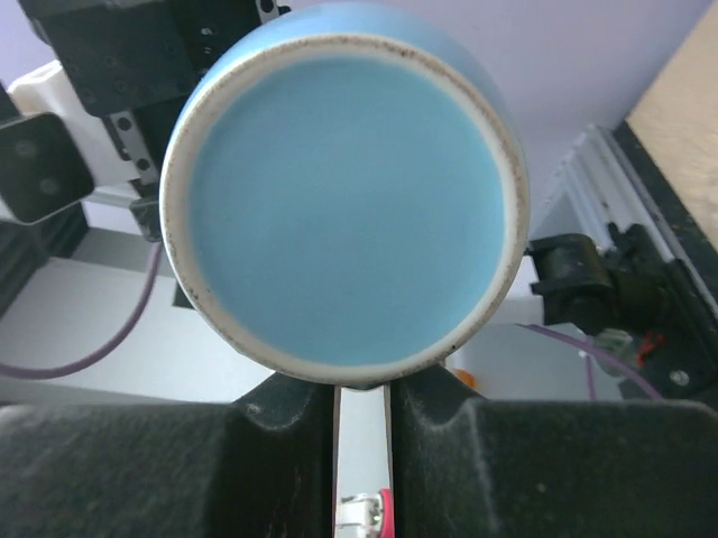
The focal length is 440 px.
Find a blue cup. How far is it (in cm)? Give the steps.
Position in the image: (344, 187)
Opposite edges: (171, 259), (513, 133)
Span in pixels = √((513 − 171)² + (259 − 133)²) = 364 px
True span ≈ 6.2 cm
Depth = focal length × true span ÷ span in pixels = 440 × 6.2 ÷ 364 = 7.5 cm
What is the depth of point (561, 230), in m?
0.671
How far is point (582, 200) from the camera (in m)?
0.622
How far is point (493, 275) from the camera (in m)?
0.080
